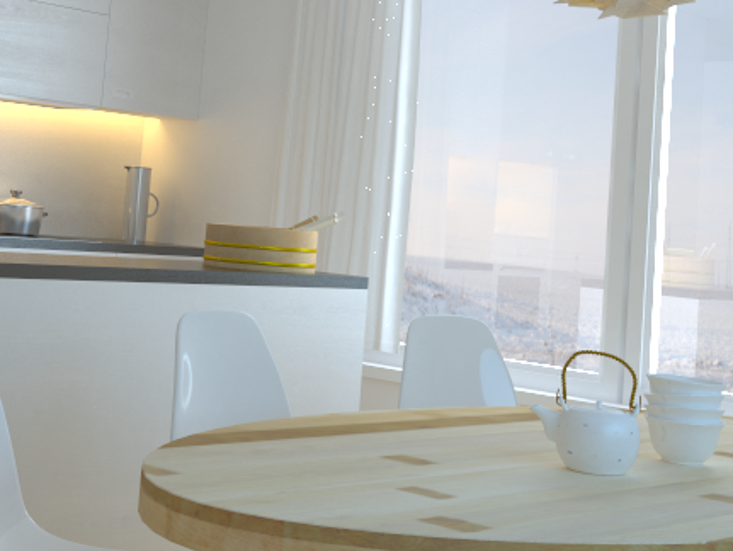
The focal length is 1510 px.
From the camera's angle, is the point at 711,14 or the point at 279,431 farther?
the point at 711,14

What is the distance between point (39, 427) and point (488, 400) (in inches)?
47.7

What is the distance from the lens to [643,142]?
566 cm

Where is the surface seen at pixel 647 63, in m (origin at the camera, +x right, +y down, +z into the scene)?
(1.05, -0.79, 5.65)

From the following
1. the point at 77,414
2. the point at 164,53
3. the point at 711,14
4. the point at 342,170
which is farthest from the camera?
the point at 164,53

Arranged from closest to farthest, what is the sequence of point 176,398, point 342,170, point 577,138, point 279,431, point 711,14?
point 279,431 < point 176,398 < point 711,14 < point 577,138 < point 342,170

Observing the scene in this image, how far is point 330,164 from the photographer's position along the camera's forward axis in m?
6.47

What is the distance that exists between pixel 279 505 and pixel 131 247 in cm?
455

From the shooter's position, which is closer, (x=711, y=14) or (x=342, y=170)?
(x=711, y=14)

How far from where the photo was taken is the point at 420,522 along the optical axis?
7.14 ft

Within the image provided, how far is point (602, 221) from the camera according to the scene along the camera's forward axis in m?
5.81

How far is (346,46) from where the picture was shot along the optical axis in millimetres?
6413

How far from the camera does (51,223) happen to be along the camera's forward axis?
276 inches

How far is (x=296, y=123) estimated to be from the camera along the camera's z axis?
664 cm

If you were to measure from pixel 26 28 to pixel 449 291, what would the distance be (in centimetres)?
212

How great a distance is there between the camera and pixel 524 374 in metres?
5.99

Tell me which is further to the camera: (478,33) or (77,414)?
(478,33)

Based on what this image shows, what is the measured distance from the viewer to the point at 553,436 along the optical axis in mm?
2798

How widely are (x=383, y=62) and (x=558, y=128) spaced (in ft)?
2.69

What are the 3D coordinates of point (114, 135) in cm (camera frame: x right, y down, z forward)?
(-122, -68, 725)

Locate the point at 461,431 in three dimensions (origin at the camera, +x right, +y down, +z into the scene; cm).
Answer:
(19, 31, 317)

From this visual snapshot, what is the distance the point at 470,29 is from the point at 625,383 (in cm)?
158

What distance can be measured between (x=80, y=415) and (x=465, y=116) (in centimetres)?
258
